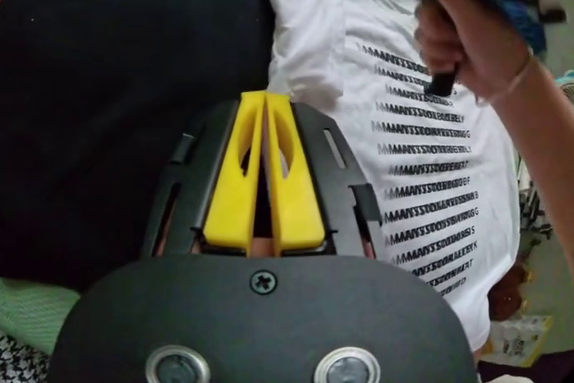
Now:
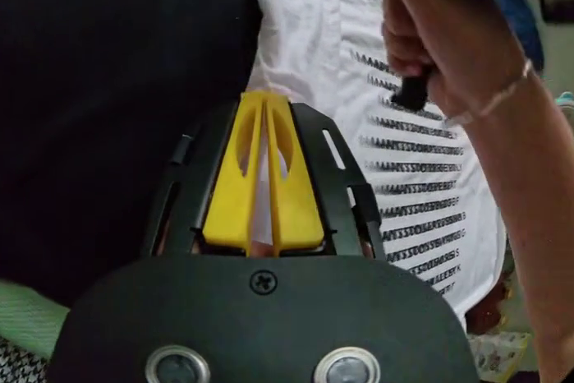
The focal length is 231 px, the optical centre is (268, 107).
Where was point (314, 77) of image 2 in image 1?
[324, 70]
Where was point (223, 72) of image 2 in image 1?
[247, 67]
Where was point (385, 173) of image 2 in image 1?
[398, 155]
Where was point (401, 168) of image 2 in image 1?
[413, 150]
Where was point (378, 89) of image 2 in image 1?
[386, 78]
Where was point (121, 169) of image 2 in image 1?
[164, 154]
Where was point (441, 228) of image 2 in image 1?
[455, 206]
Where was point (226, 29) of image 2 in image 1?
[246, 29]
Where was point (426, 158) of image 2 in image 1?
[436, 140]
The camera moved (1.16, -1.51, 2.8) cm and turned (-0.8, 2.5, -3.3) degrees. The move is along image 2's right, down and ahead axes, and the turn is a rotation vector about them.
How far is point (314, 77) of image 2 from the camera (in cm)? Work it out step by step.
Match in image 1: (324, 70)
Lens distortion: small
With the camera's turn undone = (324, 70) rotated by (0.8, -2.5, 3.3) degrees = (316, 70)
Shift in y = 70 − 77 = -7 px, too small to triangulate
Depth ≈ 28.5 cm
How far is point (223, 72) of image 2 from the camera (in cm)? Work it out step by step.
Match in image 1: (247, 67)
Lens distortion: small
With the camera's turn undone = (247, 67) rotated by (0.8, -2.5, 3.3) degrees = (239, 62)
Shift in x = 239 − 223 = 16 px
Pixels from centre = 239 − 268 = -29 px
Depth = (focal length × move right − pixels from centre × move ahead) / shift = (231 × 1.16 − (-29) × 2.8) / 16 = (267.96 − (-81.2)) / 16 = 349.16 / 16 = 21.8 cm
